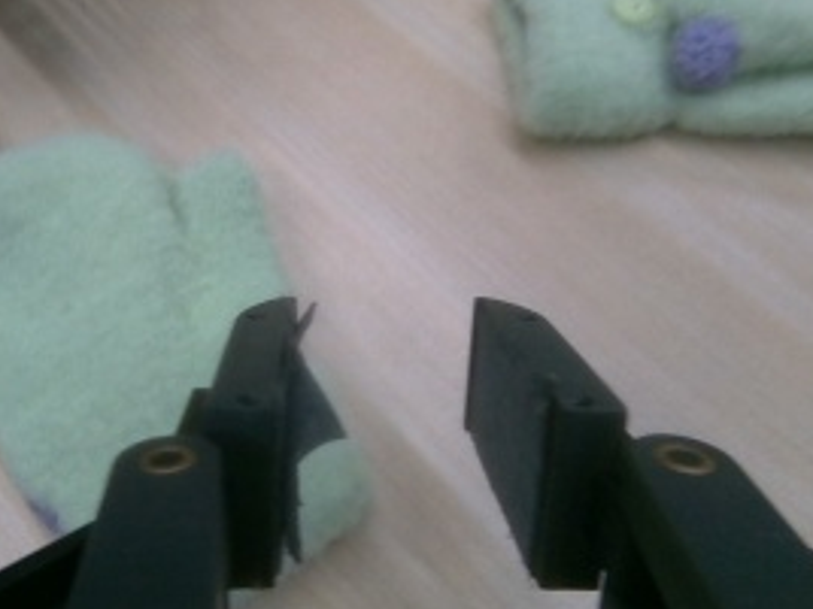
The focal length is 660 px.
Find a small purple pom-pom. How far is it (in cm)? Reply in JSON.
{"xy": [705, 37], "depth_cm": 15.7}
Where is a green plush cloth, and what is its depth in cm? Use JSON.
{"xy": [89, 262], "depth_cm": 13.9}
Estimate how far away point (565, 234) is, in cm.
16.1
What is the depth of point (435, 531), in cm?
13.5
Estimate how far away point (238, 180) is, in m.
0.156
